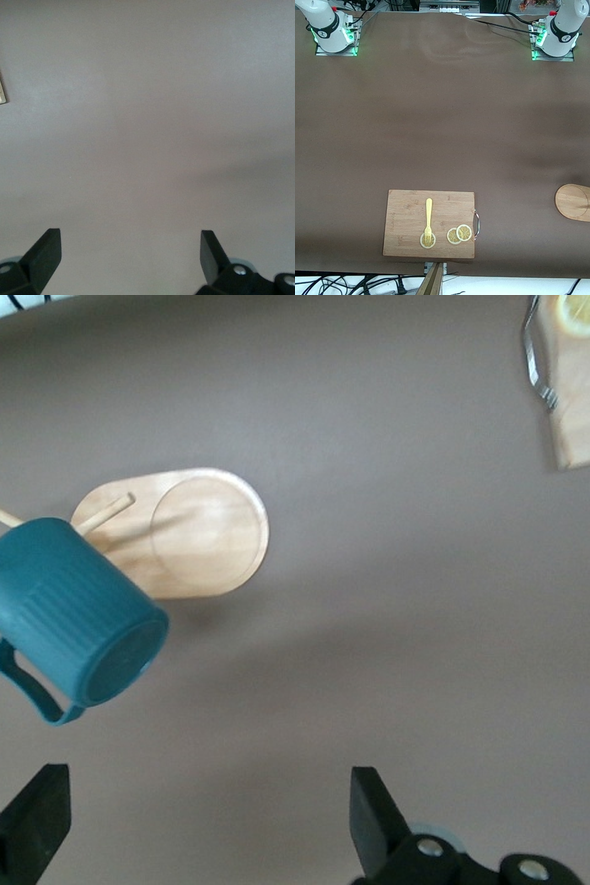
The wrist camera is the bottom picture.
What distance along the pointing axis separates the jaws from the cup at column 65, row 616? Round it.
4 in
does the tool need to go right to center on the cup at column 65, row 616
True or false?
false
